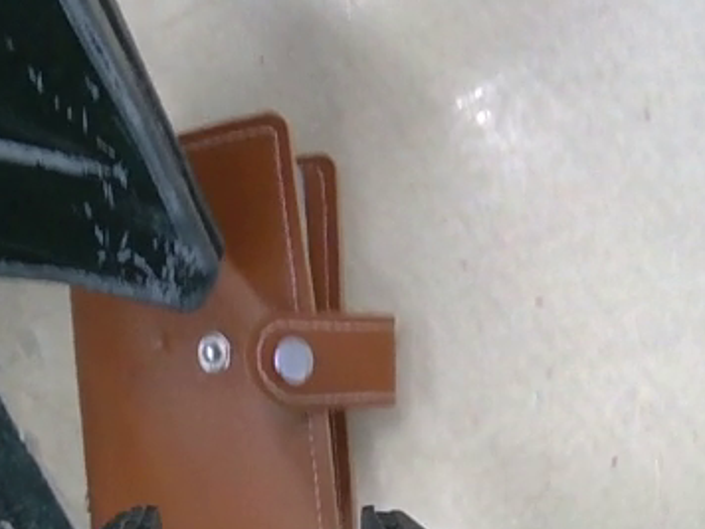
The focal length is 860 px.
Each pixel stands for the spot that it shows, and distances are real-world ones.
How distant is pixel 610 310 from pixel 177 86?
5.02 inches

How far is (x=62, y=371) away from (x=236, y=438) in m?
0.072

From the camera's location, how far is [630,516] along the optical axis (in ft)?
0.653

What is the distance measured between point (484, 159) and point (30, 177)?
4.39 inches

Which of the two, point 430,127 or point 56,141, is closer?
point 56,141

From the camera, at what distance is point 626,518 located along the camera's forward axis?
0.199 metres

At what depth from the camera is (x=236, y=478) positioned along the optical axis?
0.200 meters

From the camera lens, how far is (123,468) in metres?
0.212

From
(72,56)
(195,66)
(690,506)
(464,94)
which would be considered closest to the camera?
(72,56)

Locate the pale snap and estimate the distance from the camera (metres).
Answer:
[292, 361], 0.188 metres

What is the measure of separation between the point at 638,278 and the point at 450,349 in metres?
0.046

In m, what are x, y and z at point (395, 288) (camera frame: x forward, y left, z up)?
(0.217, -0.010, -0.006)

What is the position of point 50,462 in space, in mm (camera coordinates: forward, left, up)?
(242, 89, -58)

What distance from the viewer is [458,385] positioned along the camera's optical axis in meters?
0.212

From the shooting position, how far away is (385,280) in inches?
8.60

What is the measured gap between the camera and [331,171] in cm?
22.0

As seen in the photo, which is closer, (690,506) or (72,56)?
(72,56)

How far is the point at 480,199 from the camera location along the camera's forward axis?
0.214m
